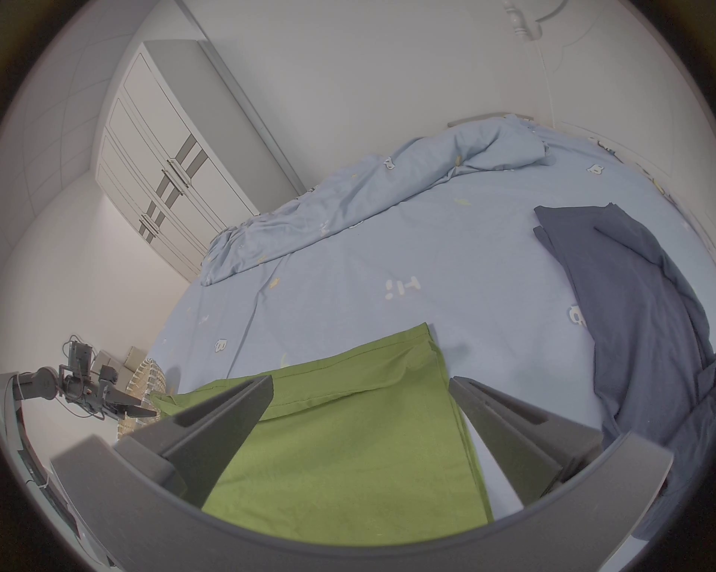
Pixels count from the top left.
Along the camera's viewing axis, the point at (333, 233) is 45.9 centimetres out.
Along the camera's viewing axis, the point at (324, 125) is 105.5 centimetres out.
Along the camera's viewing axis, the point at (272, 367) is 26.2 centimetres out.
Along the camera's viewing axis, the point at (324, 238) is 46.8 centimetres out.
Along the camera's viewing axis, the point at (311, 242) is 48.1 centimetres out.
Along the camera's viewing axis, the point at (329, 123) is 104.0 centimetres out.
